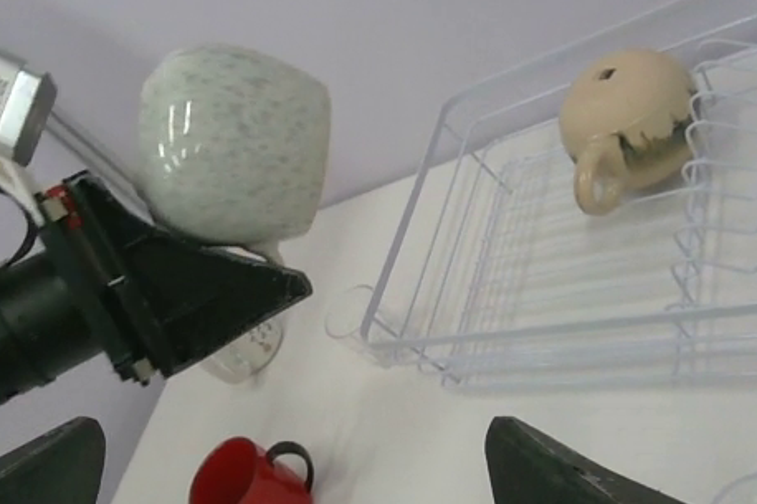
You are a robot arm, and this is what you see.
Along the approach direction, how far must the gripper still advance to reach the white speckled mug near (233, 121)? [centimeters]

About 17.3 cm.

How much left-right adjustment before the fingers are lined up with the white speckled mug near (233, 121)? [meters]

Left: 0.028 m.

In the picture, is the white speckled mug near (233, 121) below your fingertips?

No.

